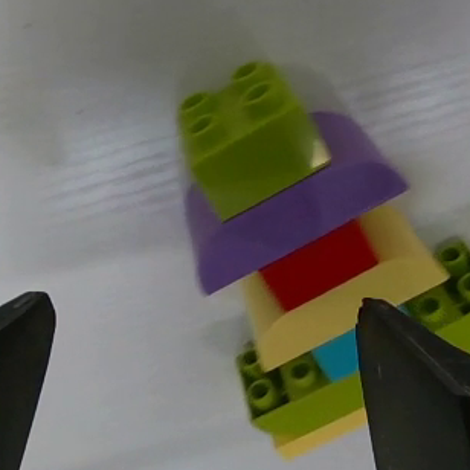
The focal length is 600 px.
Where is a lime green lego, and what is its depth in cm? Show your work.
Pixel: (249, 138)
Edge pixels: (190, 169), (301, 105)
Size in pixels = sqrt((301 - 190)^2 + (169 - 105)^2) = 128 px
Physical size ≈ 3.1 cm
Depth = focal length * physical size / size in pixels = 600 * 3.1 / 128 = 14.5 cm
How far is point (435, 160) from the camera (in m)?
0.19
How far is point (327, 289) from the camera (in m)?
0.17
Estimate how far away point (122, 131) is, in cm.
17.1
